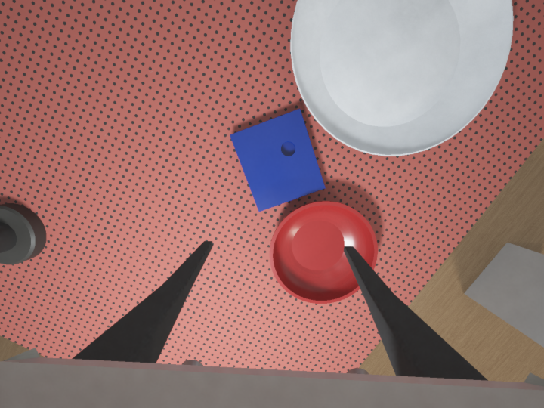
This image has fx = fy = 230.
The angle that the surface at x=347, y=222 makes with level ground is 34 deg.
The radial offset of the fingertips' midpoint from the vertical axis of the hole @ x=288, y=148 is 68 millimeters.
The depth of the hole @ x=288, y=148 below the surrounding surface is 10 millimeters.
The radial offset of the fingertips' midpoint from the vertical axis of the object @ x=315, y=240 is 105 millimeters.
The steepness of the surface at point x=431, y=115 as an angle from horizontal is 23 deg.
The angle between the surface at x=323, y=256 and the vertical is 90 deg.
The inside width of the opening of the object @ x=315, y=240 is 141 millimeters.
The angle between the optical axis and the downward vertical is 10 deg.
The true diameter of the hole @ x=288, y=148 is 20 millimeters.
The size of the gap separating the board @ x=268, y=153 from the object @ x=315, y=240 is 13 millimeters.
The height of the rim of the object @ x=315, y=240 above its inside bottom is 35 millimeters.
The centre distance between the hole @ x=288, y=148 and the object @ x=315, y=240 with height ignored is 152 millimeters.
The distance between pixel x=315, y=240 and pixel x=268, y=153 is 149 millimeters.
